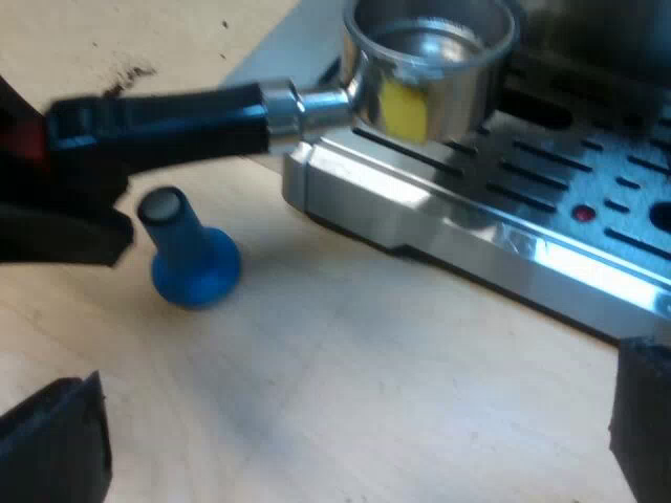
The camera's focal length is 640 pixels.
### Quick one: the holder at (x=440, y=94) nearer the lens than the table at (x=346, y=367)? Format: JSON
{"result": true}

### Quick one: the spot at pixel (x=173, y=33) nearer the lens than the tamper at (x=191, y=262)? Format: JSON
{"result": false}

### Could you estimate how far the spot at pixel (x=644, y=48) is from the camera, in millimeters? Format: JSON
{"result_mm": 337}

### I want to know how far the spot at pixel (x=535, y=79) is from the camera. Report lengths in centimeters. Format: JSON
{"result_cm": 36.1}

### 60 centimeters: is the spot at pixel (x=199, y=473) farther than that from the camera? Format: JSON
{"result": false}

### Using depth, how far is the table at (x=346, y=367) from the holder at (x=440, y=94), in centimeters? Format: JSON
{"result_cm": 17.2}

